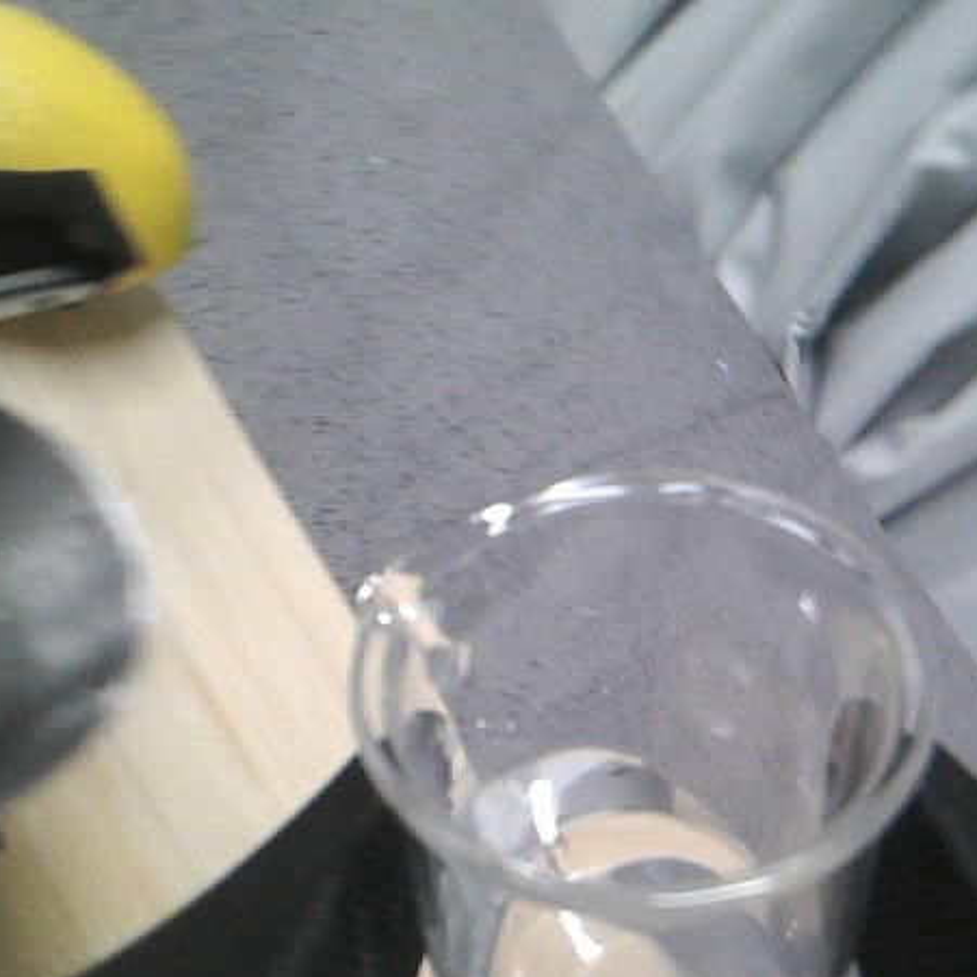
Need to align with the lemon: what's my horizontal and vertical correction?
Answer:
Roughly 13.2 centimeters to the left and 6.9 centimeters up.
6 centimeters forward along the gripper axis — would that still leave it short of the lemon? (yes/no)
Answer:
Yes
